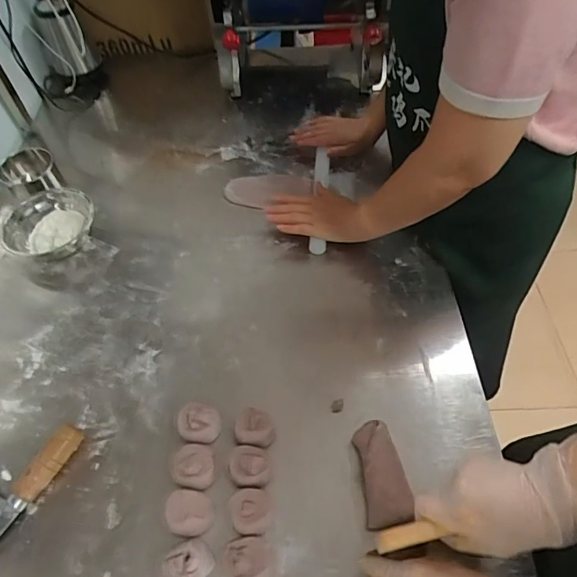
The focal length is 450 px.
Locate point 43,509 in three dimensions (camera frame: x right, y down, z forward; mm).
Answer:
(-286, 258, 521)

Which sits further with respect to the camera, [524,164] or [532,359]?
[532,359]

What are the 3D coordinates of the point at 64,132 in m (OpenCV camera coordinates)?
(-0.514, -0.358, 1.015)

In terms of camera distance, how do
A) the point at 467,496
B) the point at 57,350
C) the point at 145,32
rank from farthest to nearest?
the point at 145,32 → the point at 57,350 → the point at 467,496

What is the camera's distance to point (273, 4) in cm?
85.9

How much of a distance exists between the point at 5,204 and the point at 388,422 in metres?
0.75

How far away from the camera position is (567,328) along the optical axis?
4.646 ft

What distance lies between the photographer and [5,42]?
0.82m

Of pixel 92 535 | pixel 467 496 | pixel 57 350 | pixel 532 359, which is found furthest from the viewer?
pixel 532 359

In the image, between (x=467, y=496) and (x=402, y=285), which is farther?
(x=402, y=285)

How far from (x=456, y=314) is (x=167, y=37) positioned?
934 mm

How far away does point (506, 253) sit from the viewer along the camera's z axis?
2.301 feet

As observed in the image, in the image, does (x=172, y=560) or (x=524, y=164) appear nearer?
(x=172, y=560)

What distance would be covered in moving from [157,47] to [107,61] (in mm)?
120

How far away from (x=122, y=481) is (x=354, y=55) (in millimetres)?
919

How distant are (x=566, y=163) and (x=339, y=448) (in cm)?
46.6

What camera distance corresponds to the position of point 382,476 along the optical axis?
491mm

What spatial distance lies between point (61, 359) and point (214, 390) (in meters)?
0.22

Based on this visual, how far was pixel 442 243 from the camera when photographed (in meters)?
0.69

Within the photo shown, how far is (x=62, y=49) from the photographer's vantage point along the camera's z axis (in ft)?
3.02

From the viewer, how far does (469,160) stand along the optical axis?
0.47 m

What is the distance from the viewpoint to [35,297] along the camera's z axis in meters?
0.91

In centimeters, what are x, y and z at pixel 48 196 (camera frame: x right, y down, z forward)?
(-39.1, -15.0, 71.9)
